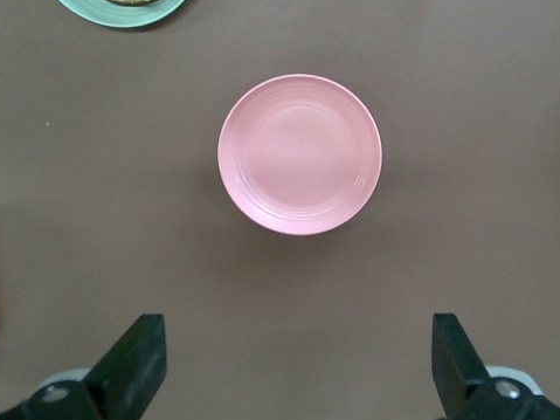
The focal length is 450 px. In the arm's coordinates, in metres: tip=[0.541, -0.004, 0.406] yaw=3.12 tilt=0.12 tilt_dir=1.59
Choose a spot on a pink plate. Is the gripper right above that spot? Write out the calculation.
Pink plate: at (299, 147)
Where the gripper would land: (318, 135)
Offset right in the picture ≈ -0.024 m
Offset up in the picture ≈ -0.015 m
Picture right, in the arm's axes = (cos(yaw), sin(yaw)) = (cos(3.12), sin(3.12)) = (-1.000, 0.022)
Picture up, in the arm's axes = (-sin(yaw), cos(yaw)) = (-0.022, -1.000)
Move = offset right * picture right + offset up * picture up = -0.024 * (-1.000, 0.022) + (-0.015) * (-0.022, -1.000) = (0.024, 0.014) m
Goal = tip + move = (0.541, -0.004) + (0.024, 0.014) = (0.565, 0.010) m
Distance to move = sqrt(0.024^2 + 0.014^2) = 0.028 m
Lined up (within 0.02 m)? 0.028 >= 0.02, so no
